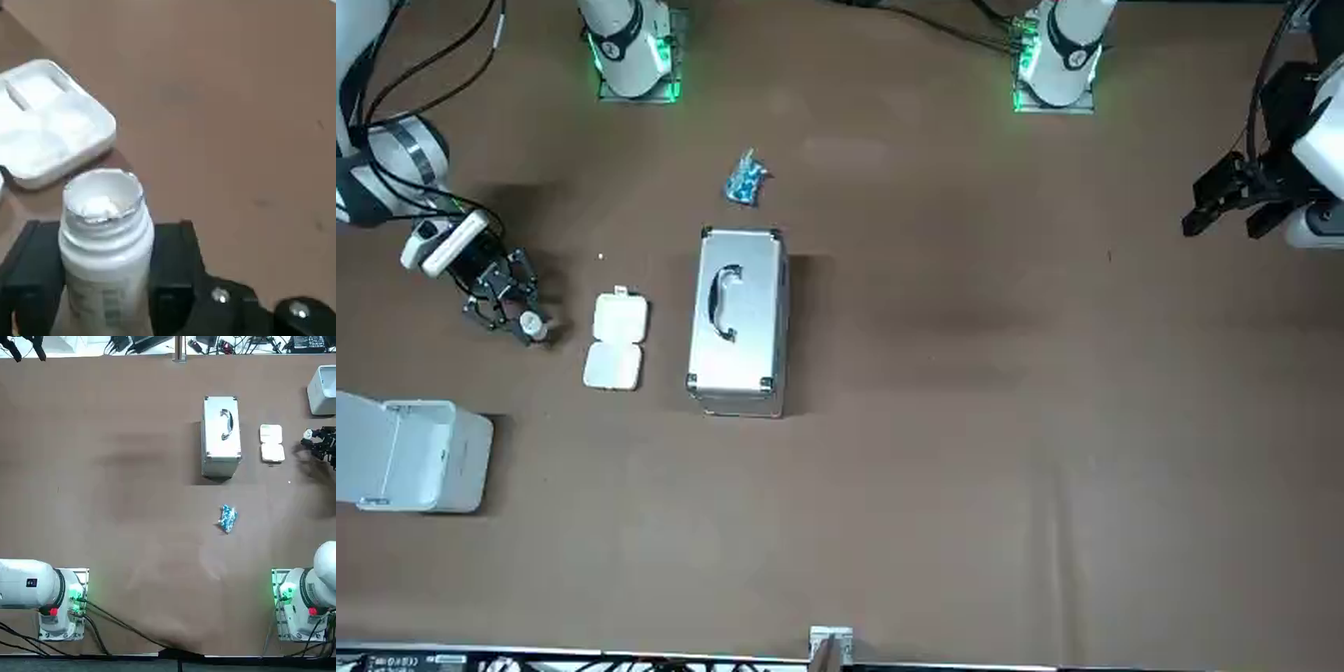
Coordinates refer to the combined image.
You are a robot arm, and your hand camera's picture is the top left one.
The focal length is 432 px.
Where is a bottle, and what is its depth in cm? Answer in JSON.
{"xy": [101, 265], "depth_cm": 11.6}
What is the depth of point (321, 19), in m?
0.481
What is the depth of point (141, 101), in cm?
34.2
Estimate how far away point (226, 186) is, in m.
0.272
